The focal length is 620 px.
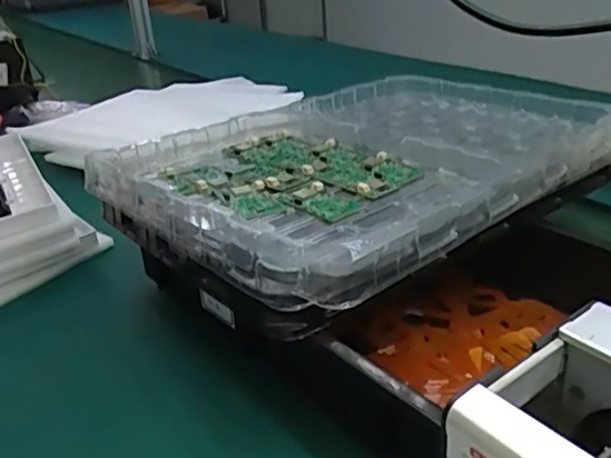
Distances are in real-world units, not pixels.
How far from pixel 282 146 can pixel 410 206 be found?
20.7 cm

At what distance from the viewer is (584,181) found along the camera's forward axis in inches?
24.96

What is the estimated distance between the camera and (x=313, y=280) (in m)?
0.376

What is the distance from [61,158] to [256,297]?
897 mm

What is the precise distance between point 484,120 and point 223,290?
420 mm

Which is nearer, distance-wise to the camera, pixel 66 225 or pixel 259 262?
pixel 259 262

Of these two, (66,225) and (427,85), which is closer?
(66,225)

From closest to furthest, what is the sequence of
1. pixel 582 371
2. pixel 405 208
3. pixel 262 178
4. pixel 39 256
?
pixel 582 371, pixel 405 208, pixel 262 178, pixel 39 256

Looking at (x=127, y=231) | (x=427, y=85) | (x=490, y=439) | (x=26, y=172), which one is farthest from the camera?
(x=26, y=172)

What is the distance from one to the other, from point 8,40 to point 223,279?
1.748 m

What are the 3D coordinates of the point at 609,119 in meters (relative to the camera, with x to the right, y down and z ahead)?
(0.303, -0.109, 0.625)

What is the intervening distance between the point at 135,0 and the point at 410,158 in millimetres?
1575

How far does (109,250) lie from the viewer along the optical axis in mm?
821

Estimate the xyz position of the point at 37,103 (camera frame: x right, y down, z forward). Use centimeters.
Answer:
(-80.3, -37.5, 185.8)

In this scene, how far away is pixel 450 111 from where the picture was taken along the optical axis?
30.68 inches

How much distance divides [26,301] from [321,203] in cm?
41.6

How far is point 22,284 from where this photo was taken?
0.750 m

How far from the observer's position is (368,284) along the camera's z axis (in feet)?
1.245

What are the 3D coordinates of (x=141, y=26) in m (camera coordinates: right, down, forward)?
(-0.569, -0.706, 2.160)

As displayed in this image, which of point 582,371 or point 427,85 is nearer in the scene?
point 582,371

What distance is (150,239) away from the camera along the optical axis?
553 mm

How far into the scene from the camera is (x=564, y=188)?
24.23 inches

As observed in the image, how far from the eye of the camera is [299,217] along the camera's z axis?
1.613 feet
